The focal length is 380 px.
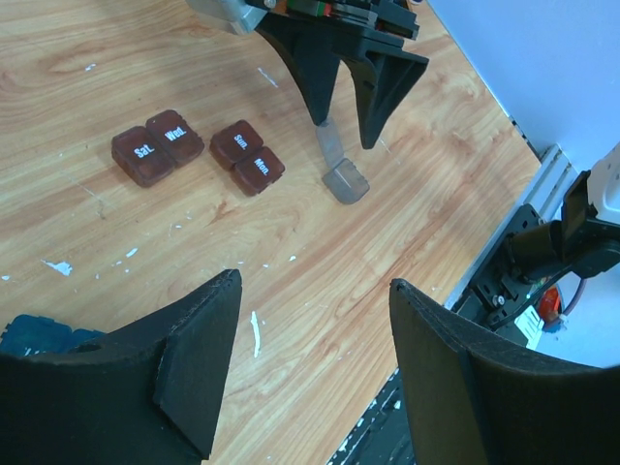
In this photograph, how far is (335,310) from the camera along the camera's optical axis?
13.01 inches

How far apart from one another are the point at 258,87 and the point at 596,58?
1.789 ft

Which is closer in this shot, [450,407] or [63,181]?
[450,407]

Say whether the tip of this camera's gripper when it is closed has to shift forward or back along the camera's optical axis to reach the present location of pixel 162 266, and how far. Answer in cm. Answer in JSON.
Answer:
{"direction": "forward", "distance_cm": 12.1}

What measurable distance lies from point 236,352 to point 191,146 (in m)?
0.16

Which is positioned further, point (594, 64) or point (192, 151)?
point (594, 64)

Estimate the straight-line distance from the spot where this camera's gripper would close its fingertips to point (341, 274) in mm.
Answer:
199

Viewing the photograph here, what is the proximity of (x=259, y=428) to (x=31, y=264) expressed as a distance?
18.4 centimetres

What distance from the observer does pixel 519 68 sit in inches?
25.44

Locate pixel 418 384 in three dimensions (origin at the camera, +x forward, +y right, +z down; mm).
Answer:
(103, 28, 41)

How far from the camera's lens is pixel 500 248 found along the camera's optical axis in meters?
0.47

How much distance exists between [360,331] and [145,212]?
0.666 ft

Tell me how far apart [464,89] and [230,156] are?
42.7cm

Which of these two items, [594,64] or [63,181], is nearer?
[63,181]

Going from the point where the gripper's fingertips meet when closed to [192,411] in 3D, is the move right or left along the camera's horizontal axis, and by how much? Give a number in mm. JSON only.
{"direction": "left", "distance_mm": 30}

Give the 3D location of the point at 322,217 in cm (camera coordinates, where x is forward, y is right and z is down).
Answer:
(35.6, 0.6, -1.7)

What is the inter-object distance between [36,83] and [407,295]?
0.30 metres

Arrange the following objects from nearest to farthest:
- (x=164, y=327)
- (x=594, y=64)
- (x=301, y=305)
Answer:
(x=164, y=327)
(x=301, y=305)
(x=594, y=64)

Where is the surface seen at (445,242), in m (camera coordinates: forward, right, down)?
(0.432, 0.148, 0.008)

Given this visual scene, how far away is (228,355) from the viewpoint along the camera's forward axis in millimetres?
130

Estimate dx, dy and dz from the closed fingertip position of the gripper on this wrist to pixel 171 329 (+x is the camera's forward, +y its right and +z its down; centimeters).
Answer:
(-6.2, -3.3, 0.3)

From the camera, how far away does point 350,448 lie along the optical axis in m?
0.30

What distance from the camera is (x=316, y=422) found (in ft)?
0.95

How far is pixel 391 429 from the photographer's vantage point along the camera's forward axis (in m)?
0.32

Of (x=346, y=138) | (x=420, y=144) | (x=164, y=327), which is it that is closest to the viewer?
(x=164, y=327)

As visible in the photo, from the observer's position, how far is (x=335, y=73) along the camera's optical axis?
318 millimetres

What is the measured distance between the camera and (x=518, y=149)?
23.33 inches
